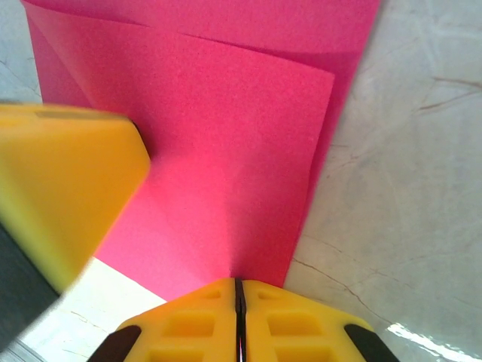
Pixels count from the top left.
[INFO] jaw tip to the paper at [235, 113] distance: 6 cm.
